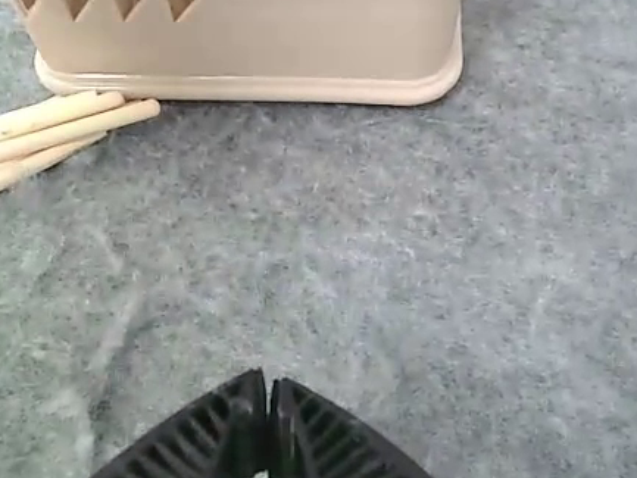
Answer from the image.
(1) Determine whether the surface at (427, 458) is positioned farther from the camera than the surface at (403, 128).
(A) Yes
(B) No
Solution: (B) No
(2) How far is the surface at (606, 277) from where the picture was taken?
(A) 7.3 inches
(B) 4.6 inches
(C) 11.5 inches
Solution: (A) 7.3 inches
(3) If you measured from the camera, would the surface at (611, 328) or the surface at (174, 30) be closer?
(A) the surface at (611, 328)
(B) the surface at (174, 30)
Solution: (A) the surface at (611, 328)
